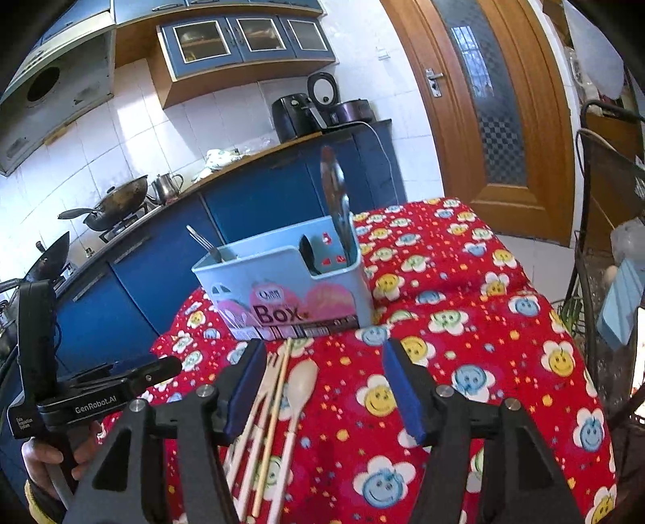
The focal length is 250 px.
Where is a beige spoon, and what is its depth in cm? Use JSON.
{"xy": [303, 375], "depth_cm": 21.4}
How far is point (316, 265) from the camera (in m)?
0.293
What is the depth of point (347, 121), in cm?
124.1
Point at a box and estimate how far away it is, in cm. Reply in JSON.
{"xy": [263, 290], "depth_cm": 24.7}
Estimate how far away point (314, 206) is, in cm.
105.4
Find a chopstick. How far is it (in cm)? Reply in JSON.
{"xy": [263, 472], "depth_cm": 14.5}
